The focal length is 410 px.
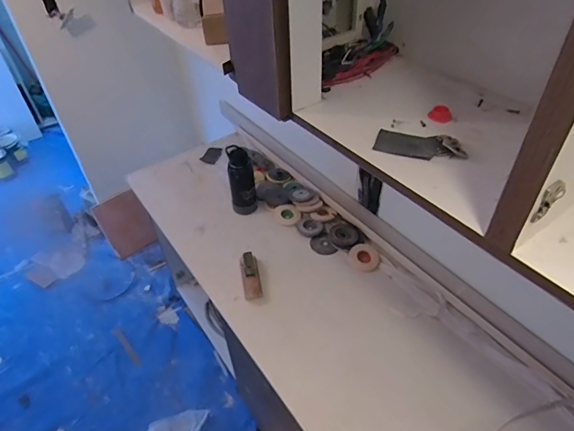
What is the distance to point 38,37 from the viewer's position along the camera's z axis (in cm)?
201.2

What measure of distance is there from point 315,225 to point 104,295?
1.555 meters

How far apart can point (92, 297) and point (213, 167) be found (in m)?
1.268

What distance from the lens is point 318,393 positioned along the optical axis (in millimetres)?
1032

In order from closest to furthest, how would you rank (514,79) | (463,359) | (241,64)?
(514,79)
(241,64)
(463,359)

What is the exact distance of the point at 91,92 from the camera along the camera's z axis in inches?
88.04

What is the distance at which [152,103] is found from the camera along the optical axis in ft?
7.657

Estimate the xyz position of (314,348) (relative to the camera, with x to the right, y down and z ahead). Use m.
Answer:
(0.075, 0.366, 1.125)

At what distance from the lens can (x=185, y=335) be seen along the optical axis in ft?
7.260

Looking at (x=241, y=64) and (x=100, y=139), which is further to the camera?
(x=100, y=139)

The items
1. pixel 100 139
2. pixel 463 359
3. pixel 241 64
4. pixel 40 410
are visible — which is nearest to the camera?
pixel 241 64

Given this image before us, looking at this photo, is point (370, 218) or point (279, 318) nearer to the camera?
point (279, 318)

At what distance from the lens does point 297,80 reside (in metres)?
0.780

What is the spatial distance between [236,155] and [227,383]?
1.158 meters

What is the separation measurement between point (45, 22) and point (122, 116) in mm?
564

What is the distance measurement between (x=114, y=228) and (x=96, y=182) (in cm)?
32.2

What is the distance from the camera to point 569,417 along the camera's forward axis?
98.1 centimetres

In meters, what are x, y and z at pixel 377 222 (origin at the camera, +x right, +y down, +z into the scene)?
(0.310, 0.023, 1.405)

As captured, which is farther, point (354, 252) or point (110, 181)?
point (110, 181)

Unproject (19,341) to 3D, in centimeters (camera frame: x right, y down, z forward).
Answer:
(-145.1, 68.4, 221.8)

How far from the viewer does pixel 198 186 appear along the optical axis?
161.8cm

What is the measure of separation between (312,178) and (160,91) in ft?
3.880

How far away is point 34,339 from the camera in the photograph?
7.262 feet
